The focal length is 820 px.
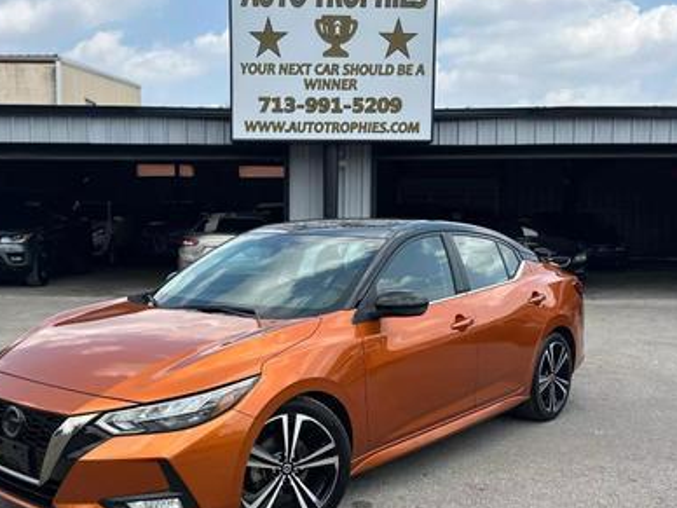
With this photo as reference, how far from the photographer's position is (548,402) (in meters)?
5.92

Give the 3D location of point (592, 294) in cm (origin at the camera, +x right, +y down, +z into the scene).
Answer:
(452, 73, 1480)

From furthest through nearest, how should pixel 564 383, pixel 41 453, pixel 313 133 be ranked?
1. pixel 313 133
2. pixel 564 383
3. pixel 41 453

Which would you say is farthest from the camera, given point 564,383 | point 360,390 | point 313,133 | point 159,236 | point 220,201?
point 220,201

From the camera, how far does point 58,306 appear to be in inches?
492

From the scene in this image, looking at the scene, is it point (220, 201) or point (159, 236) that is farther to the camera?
point (220, 201)

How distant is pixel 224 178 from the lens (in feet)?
82.5

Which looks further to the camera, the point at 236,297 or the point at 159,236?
the point at 159,236

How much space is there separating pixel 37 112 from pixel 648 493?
40.0 feet

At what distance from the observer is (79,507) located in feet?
10.7

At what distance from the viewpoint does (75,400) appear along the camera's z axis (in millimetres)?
3335

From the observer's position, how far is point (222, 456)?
132 inches

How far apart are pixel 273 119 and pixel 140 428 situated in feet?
35.3

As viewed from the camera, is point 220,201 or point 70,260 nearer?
point 70,260

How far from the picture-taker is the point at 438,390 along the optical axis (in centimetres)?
463

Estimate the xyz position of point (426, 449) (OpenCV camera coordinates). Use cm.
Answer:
(55, 123, 514)

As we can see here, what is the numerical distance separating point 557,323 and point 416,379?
193 cm

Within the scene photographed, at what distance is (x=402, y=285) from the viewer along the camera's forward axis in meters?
4.60

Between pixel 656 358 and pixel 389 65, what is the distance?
276 inches

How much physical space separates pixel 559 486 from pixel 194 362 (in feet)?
7.45

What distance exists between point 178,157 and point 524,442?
46.1 ft

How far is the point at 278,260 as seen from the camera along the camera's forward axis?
4788mm

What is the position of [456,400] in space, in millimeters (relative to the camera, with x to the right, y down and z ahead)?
(691, 863, 4817)
